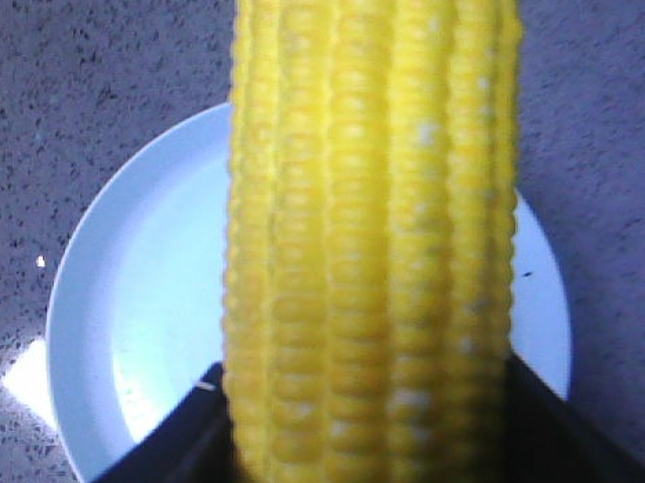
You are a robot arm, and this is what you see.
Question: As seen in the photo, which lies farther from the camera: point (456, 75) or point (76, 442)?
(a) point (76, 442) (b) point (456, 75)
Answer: a

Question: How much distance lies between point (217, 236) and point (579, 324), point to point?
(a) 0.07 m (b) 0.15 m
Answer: b

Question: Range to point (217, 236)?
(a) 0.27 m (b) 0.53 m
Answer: a

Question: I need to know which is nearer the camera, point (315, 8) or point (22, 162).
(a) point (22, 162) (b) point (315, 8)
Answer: b

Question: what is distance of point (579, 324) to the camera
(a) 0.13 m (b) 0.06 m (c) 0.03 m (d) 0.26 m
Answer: d

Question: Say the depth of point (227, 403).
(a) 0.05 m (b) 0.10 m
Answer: b

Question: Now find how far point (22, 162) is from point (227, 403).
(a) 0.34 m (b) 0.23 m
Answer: b

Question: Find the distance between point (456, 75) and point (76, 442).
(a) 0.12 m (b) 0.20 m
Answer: b

